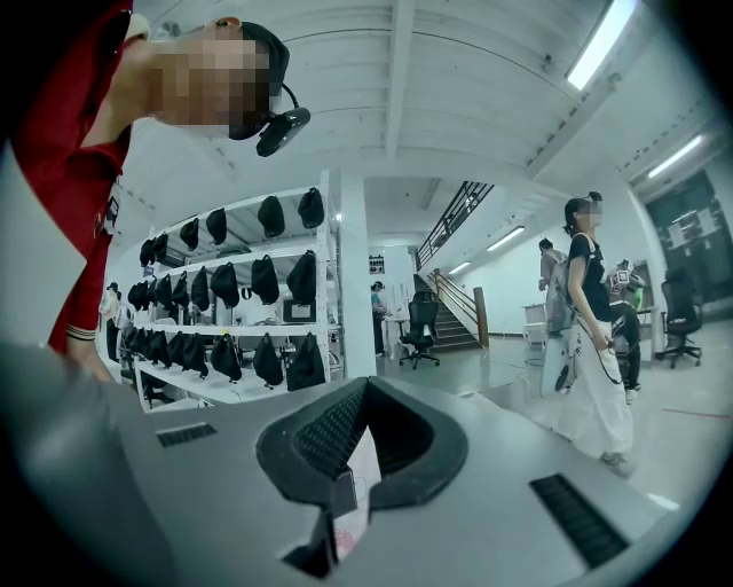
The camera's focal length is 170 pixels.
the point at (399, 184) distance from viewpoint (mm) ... 3776
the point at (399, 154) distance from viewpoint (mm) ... 1616
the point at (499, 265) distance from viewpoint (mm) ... 3731
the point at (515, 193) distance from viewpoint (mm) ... 2093
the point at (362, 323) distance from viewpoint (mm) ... 1251
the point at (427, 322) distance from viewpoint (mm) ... 2511
